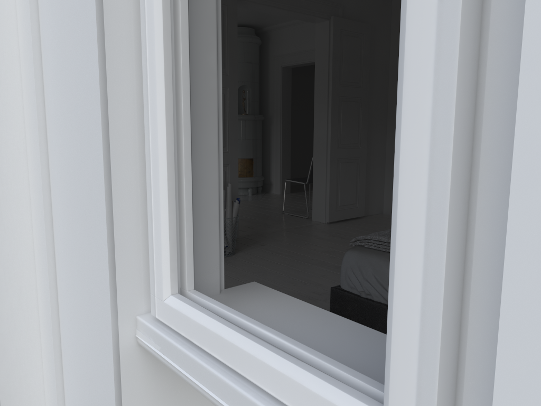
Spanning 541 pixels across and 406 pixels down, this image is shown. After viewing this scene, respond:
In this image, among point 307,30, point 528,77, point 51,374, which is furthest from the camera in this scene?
point 307,30

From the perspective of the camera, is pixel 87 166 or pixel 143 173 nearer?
pixel 143 173

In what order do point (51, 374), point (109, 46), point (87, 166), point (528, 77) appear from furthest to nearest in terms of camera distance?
point (51, 374) > point (87, 166) > point (109, 46) > point (528, 77)

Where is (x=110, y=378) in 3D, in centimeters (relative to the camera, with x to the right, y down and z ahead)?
(-44, 48, 127)

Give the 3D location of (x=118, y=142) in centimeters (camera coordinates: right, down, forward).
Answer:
(-22, -8, 67)

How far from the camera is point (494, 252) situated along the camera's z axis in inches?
12.6

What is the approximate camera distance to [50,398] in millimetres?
1708

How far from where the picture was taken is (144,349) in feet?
2.41

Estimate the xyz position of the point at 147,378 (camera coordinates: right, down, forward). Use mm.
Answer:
(-195, 280, 743)

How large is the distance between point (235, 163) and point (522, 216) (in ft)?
14.3

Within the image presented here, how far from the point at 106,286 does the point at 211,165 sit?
2.06 feet

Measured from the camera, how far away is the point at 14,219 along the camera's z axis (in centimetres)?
163

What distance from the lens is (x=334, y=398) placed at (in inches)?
16.6

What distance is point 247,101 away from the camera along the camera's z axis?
7786 mm

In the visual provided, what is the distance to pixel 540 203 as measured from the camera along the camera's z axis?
260 mm

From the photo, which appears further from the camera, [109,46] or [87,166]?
[87,166]

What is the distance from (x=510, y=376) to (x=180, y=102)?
51 cm

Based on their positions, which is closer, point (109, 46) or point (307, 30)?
point (109, 46)

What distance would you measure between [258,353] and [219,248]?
12.6 inches

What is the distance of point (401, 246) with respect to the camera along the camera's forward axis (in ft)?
1.15

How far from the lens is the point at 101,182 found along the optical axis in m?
1.19

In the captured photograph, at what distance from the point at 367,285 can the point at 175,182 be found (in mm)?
1700

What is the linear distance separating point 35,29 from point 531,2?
1.55 metres
